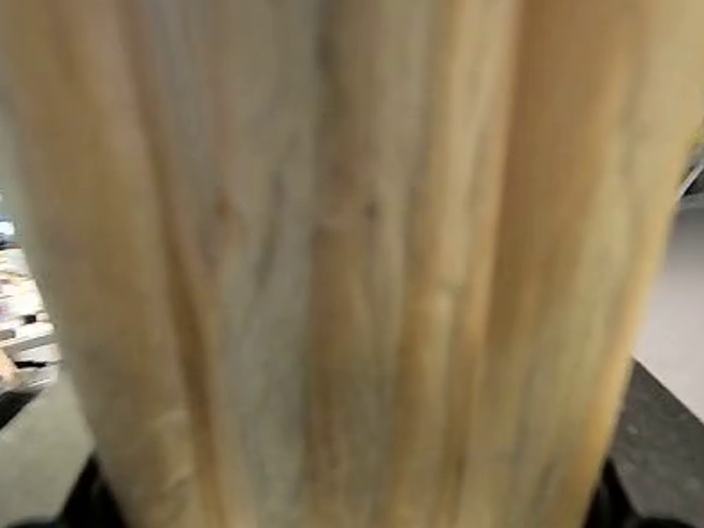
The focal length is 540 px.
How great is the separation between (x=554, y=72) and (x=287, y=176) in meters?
0.025

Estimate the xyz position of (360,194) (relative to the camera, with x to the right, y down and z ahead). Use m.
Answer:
(0.001, -0.006, 0.050)

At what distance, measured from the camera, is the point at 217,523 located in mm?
63

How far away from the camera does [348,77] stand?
0.047 meters

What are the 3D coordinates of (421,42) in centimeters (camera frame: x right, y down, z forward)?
(0.6, -1.9, 4.6)

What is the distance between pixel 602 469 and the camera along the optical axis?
60mm

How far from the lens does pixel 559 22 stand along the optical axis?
46mm

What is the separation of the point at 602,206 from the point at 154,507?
5.7 centimetres

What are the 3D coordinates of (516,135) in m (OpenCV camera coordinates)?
(0.015, -0.011, 0.048)

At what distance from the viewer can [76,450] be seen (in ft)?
0.207

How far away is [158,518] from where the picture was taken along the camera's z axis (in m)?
0.062

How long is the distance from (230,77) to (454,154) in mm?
21

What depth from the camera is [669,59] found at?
0.157 feet

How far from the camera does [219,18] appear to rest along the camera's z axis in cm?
4.6

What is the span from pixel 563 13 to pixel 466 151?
0.54 inches

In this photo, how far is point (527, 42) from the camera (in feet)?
0.152

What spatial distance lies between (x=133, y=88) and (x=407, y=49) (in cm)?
2.5
